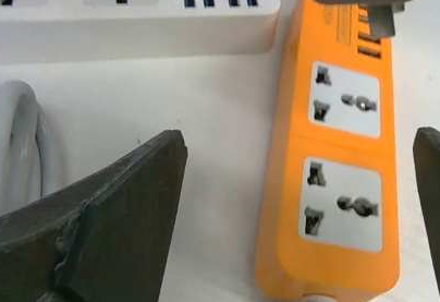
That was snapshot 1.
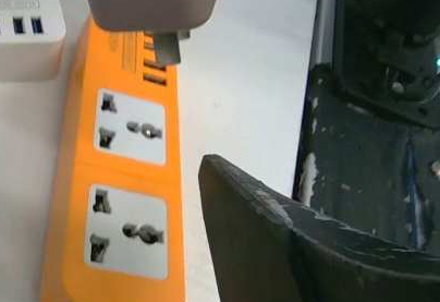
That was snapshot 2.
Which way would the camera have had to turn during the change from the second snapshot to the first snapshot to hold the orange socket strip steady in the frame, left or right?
Right
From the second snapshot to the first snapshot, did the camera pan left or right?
Left
